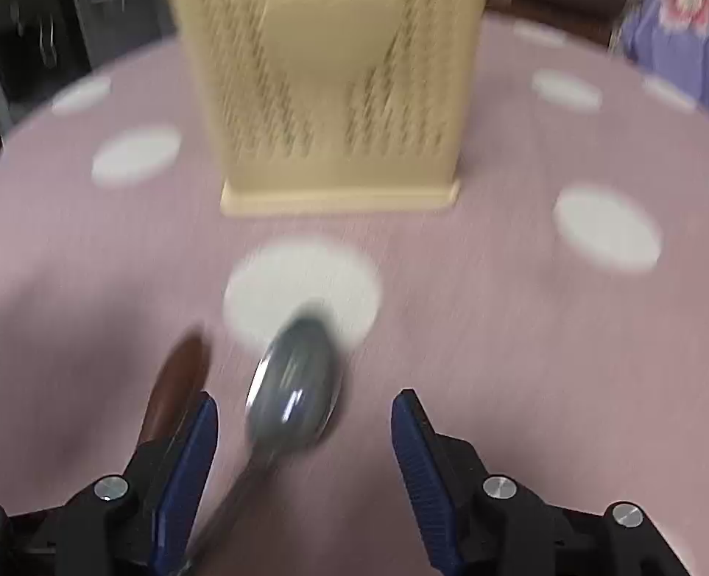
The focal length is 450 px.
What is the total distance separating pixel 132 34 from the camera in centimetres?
80.5

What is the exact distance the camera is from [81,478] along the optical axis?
0.14 meters

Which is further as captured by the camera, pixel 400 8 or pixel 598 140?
pixel 598 140

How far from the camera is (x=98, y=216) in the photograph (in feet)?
0.81

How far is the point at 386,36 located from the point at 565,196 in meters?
0.15

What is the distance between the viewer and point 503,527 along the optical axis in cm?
6.9

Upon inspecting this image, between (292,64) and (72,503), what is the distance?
7.19 inches

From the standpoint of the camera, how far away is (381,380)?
0.18m

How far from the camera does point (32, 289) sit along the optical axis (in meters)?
0.21

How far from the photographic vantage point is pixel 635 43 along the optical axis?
569 millimetres

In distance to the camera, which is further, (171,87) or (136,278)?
(171,87)

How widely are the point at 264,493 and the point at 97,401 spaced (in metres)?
0.08

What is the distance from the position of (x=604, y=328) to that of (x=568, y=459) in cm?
7.1

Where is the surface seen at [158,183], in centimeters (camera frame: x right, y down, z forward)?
(-12.5, -6.8, 26.8)

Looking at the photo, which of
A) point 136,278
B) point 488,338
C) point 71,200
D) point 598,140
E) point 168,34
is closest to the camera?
point 488,338

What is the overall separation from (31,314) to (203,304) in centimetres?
10.1

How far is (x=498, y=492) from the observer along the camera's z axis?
78 millimetres

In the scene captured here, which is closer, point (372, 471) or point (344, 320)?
point (372, 471)

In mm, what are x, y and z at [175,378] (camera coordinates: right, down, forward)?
(-68, 35, 162)

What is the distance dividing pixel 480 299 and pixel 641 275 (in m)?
0.10

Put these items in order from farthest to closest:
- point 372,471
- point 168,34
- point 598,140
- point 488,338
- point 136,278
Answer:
point 168,34 → point 598,140 → point 136,278 → point 488,338 → point 372,471

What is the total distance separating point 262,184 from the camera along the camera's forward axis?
0.767 feet

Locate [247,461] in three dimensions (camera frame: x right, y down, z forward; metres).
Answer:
(-0.038, 0.063, 0.152)
